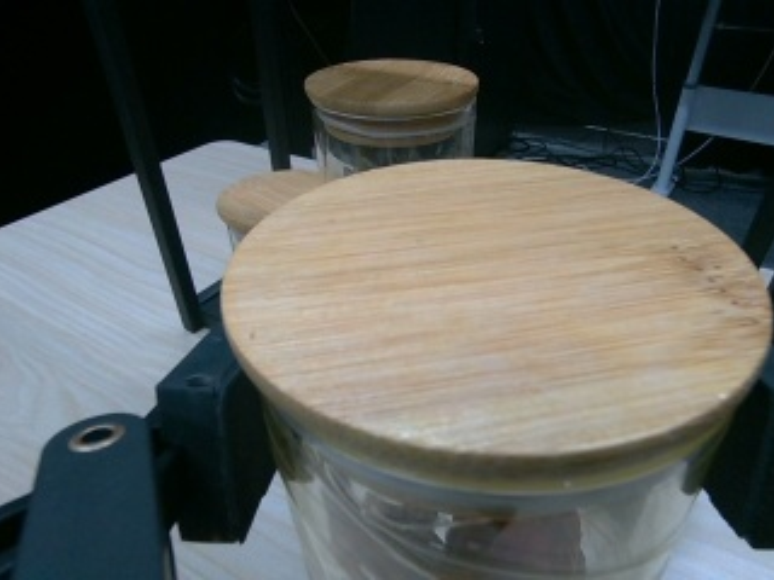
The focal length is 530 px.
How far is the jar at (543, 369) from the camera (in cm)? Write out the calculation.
True size ≈ 5.8 cm
Edge pixels: (245, 369), (760, 369)
Apparent size = 760 − 245 = 515 px
Depth = focal length × true size / apparent size = 530 × 5.8 / 515 = 6.0 cm
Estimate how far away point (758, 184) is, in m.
1.954
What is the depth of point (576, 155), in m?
2.133
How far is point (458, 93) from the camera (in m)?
0.192
